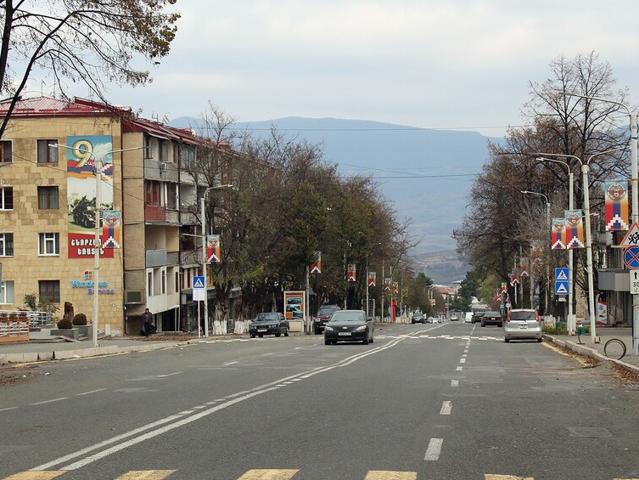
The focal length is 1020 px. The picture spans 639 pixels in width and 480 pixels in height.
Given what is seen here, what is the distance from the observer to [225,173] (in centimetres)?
7174

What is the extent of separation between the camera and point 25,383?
2502 cm

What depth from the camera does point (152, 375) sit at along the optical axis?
1032 inches

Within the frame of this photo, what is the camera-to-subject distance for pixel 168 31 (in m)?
27.0

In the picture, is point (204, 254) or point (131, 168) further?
point (131, 168)

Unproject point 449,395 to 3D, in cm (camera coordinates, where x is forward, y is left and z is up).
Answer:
(1930, -246, -295)

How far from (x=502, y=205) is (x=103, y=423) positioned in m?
59.9

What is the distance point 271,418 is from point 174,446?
3.08 metres

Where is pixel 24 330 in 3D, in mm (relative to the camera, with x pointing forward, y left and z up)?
(49507, 14164, -4363)

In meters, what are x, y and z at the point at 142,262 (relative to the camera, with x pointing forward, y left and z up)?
(67.57, 11.58, -1.51)

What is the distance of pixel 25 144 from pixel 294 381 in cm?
4749

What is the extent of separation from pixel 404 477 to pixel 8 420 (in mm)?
7943

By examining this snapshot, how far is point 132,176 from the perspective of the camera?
67914 millimetres

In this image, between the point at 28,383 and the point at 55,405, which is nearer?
the point at 55,405

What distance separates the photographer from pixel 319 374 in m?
25.1

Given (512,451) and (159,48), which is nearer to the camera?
(512,451)

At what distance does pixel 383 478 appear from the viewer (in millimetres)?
10081

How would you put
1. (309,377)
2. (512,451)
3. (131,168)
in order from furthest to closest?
1. (131,168)
2. (309,377)
3. (512,451)

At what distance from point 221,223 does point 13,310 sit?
55.0 ft

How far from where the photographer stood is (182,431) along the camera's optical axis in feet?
45.8

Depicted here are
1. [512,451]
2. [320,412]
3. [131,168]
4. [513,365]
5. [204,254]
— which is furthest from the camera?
[131,168]

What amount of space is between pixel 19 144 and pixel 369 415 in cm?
5458

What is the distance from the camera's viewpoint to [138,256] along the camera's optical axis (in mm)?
67645
